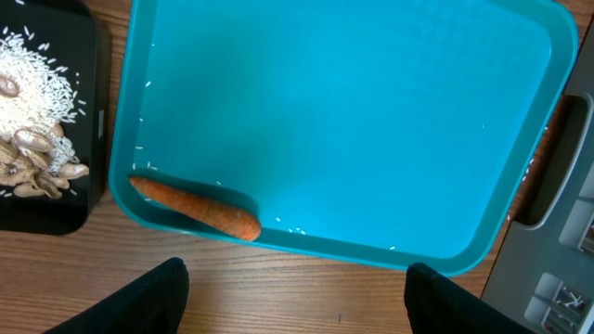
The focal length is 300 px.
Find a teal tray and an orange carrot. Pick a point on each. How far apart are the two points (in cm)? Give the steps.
Teal tray: pixel (345, 114), depth ≈ 29.6 cm
Orange carrot: pixel (227, 218), depth ≈ 27.6 cm
Offset in the image plane ≈ 14.8 cm
Depth offset = 29.6 − 27.6 = 2.0 cm
Straight-line distance = √(offset in the image plane² + depth offset²) = √(14.8² + 2.0²) = 14.9 cm
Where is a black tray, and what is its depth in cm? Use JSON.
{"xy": [62, 23], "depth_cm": 23.9}
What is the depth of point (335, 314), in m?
0.361
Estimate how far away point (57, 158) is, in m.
0.263
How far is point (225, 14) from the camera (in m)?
0.256
